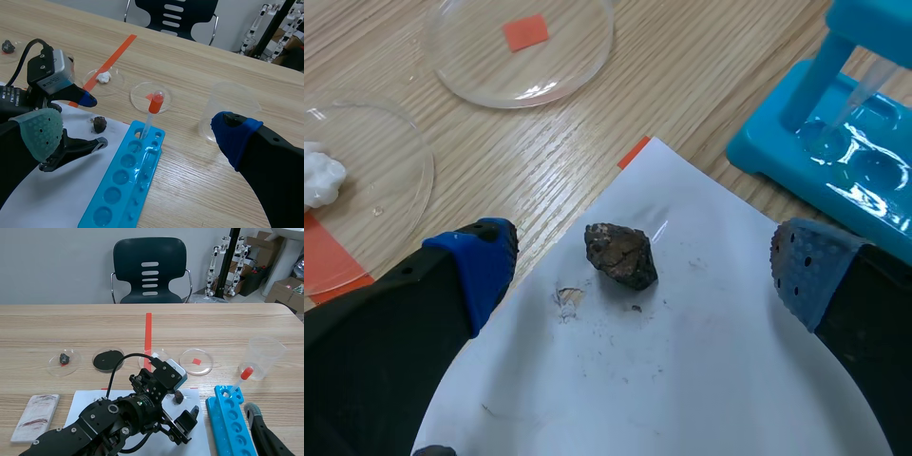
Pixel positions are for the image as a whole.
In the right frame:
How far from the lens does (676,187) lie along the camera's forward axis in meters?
0.149

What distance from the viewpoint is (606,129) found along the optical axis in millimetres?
163

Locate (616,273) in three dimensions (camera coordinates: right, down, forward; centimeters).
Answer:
(0.2, 1.2, 11.9)

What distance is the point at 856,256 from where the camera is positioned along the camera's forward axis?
0.268 ft

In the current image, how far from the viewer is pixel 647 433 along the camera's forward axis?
11.8 centimetres

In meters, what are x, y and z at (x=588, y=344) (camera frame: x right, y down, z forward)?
(-0.008, 0.038, 0.128)

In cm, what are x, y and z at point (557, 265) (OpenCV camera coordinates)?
(-2.0, 1.1, 13.9)

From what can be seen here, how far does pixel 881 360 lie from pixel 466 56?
0.654 ft

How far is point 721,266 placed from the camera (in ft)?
0.449

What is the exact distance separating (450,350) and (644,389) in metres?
0.063

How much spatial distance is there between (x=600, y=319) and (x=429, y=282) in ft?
0.215

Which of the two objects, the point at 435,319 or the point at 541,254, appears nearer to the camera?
the point at 435,319

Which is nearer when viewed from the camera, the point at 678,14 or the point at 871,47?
the point at 871,47

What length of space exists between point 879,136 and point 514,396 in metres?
0.163

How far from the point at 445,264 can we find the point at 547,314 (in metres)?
0.054

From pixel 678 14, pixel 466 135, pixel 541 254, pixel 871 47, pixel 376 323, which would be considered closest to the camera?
pixel 376 323

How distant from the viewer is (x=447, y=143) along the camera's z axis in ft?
0.533

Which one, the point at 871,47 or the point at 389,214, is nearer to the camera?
the point at 871,47

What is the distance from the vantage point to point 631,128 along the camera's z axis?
16.3cm

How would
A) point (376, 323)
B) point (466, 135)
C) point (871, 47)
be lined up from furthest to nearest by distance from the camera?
point (466, 135) > point (871, 47) > point (376, 323)

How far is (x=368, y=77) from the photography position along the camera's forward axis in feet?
0.584

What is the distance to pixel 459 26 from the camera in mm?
189

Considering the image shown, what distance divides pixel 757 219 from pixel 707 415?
73 millimetres
